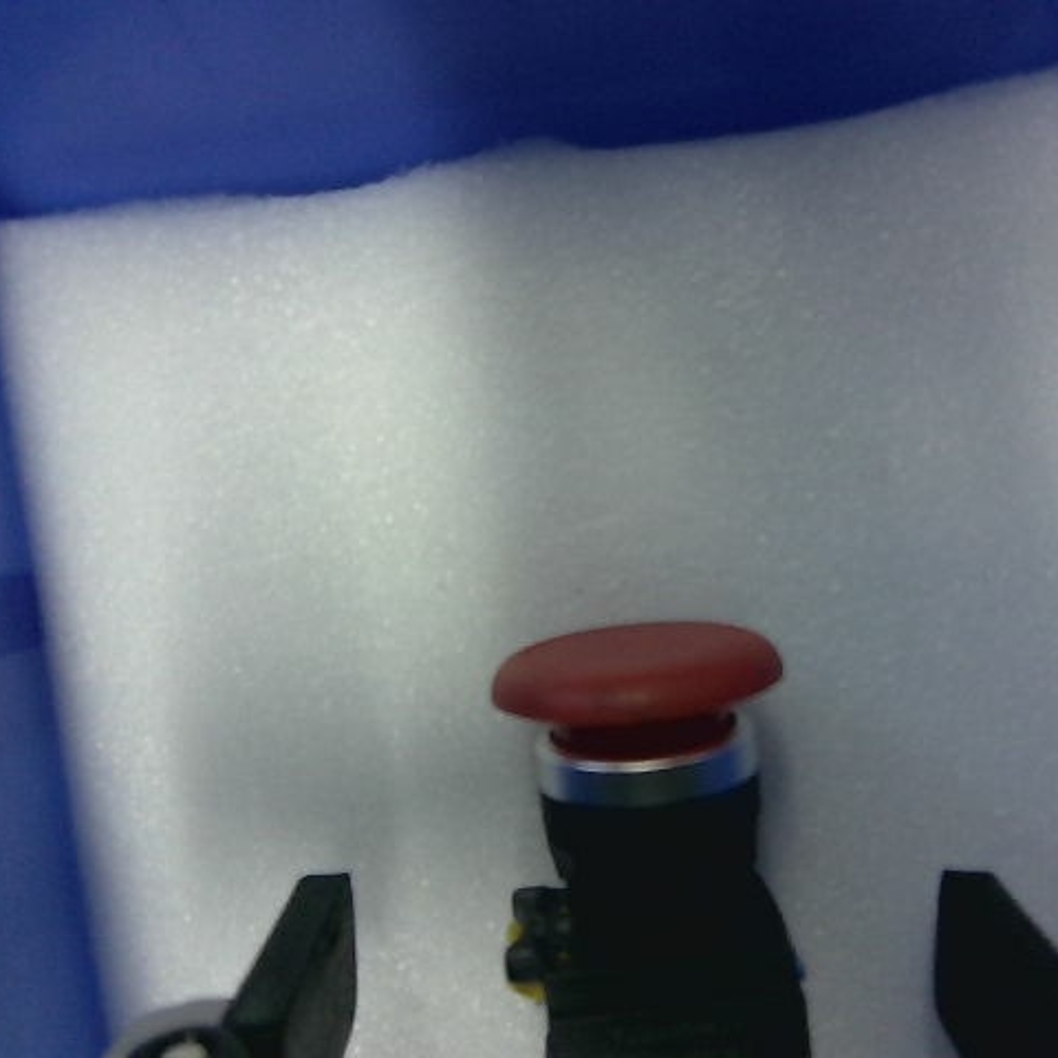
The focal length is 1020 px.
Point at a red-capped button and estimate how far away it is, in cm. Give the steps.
Location: (675, 671)
Endpoints: (492, 689), (782, 662)
Size in pixels = sqrt((782 - 492)^2 + (689 - 662)^2) = 291 px
Physical size: about 3.8 cm
Depth = focal length * physical size / size in pixels = 1020 * 3.8 / 291 = 13.3 cm
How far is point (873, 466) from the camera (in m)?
0.155
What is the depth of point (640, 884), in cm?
12.9
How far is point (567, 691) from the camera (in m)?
0.126
